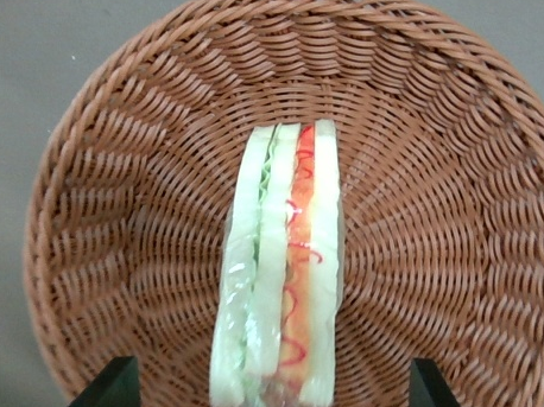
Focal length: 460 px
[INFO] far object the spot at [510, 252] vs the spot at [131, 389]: spot at [510, 252]
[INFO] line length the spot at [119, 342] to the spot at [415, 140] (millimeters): 213
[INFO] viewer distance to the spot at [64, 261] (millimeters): 261
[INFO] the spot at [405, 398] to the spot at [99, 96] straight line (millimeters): 245
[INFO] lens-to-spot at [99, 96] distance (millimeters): 236
